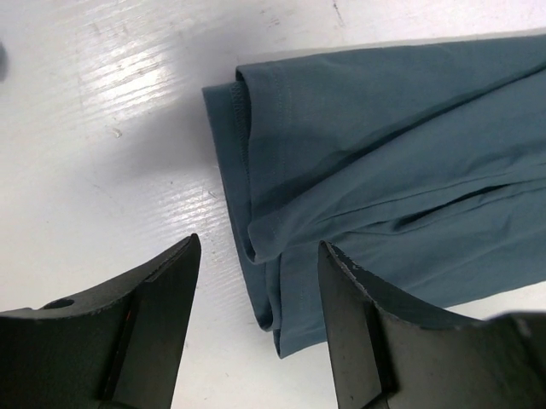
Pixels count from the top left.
1. Would you say pixel (36, 255) lies more than 40 cm from where the camera is? Reply YES or NO.
NO.
2. Could you work out the distance between pixel (397, 235) and pixel (36, 255)?
About 23.4 cm.
3. Depth reading at pixel (460, 168)?
About 22.6 cm.
4. So how far is pixel (460, 168) from pixel (476, 141)?
About 2.1 cm.
